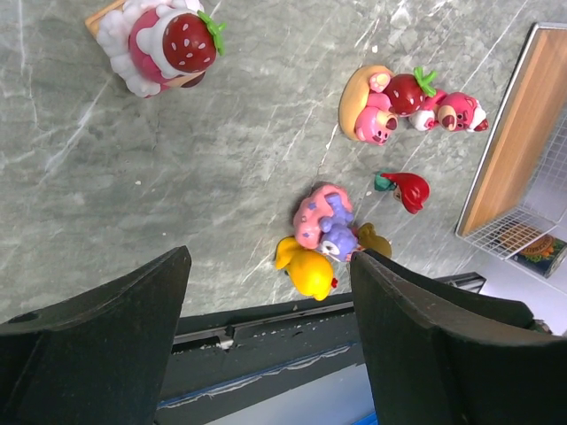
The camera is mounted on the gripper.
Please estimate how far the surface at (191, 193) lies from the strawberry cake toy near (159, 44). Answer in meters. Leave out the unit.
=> 0.12
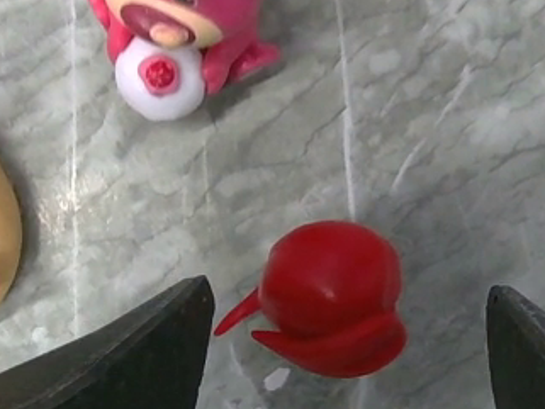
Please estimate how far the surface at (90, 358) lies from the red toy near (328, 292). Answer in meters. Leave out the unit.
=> 0.06
